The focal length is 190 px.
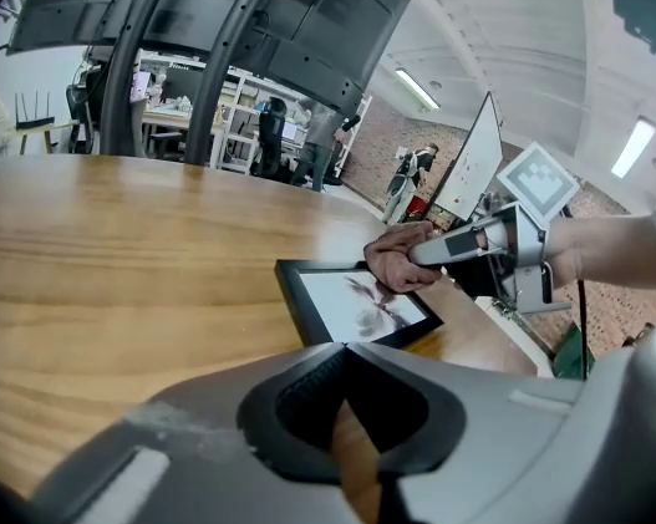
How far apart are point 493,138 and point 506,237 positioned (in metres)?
1.825

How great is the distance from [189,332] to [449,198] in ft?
5.211

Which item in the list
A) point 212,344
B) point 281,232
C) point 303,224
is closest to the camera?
point 212,344

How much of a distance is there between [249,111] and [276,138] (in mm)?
1346

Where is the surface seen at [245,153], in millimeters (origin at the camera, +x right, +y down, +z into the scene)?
(-1641, -2103, 3205)

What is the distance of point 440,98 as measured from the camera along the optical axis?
2436 millimetres

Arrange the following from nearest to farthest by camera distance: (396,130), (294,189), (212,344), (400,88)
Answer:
(212,344) → (294,189) → (400,88) → (396,130)

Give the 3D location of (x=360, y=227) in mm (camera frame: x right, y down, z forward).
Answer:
(67, -72, 381)

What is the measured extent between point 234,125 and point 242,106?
90.5 centimetres

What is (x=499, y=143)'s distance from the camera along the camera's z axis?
1.174 metres

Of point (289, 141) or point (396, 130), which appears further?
point (396, 130)

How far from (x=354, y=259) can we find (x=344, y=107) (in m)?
0.549

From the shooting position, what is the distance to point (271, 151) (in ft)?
5.357

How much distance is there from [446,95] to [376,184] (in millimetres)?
2523

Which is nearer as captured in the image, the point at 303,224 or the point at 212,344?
the point at 212,344

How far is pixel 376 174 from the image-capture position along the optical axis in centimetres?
435.9

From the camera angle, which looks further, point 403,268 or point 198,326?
point 403,268

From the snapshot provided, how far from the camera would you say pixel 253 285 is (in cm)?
15.2

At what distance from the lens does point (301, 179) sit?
200.4 centimetres

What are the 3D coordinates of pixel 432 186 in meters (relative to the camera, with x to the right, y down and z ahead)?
(2.076, -1.494, 3.244)

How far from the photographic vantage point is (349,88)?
17.82 inches

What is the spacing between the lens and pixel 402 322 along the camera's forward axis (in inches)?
6.70

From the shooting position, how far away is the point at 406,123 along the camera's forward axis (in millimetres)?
3501
